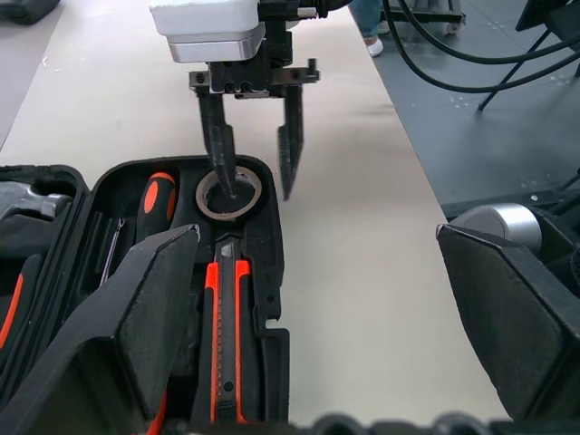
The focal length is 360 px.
Q1. Any idea how far the point at column 249, row 410 is from the point at column 130, row 157? [centimetres]
A1. 23.9 cm

Q2. camera to the point at column 352, row 255 distance pls
[centimetres]
A2. 26.0 cm

Q3. Find the distance between the point at column 352, row 255 and the point at column 313, row 300. [centimetres]
A3. 4.5 cm

Q4. How much depth separates the point at column 176, row 21 from the point at column 385, row 273? [centimetres]
A4. 11.0 cm

Q5. So which is further, the point at column 313, row 300 or the point at column 249, row 410?
A5. the point at column 313, row 300

Q6. Calculate the distance from the point at column 176, row 21 to the point at column 124, row 407. [centimetres]
A6. 13.9 cm

Q7. Quick one: the point at column 130, row 157 or the point at column 124, row 407, which is farther out from the camera?
A7. the point at column 130, row 157

